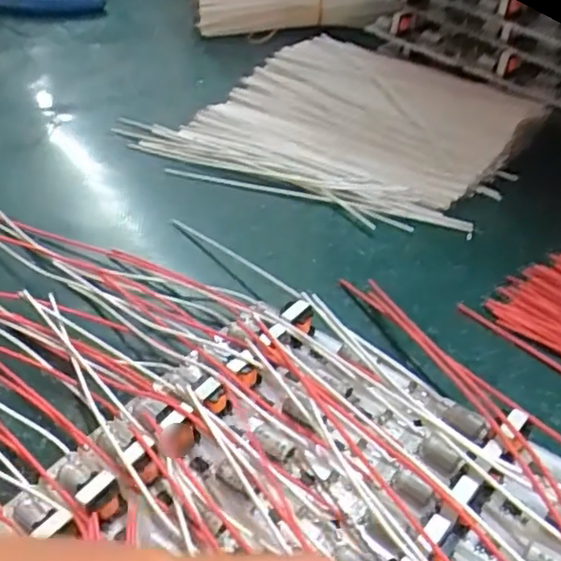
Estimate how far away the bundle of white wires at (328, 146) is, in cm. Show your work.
Opposite edges: (119, 126), (472, 229)
Actual size ~ 18.0 cm
Size in the image = sqrt((472 - 119)**2 + (229 - 126)**2) = 368 px
Focal length ~ 640 px
Depth = focal length * actual size / size in the image = 640 * 18.0 / 368 = 31.3 cm
